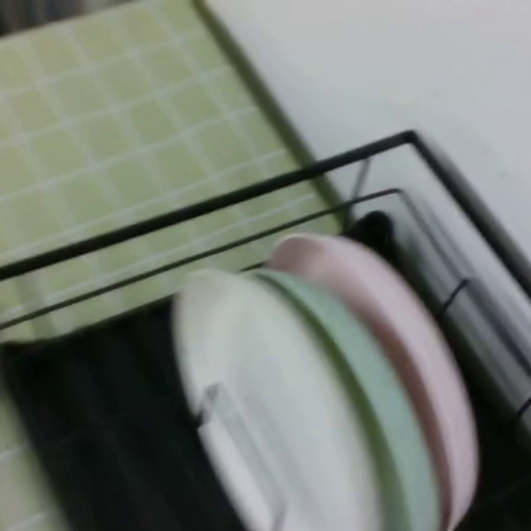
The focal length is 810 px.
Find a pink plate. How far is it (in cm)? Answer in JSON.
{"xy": [341, 266], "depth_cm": 41.1}
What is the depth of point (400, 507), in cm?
38.5
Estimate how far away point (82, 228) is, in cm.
61.0
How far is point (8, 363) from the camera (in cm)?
52.6
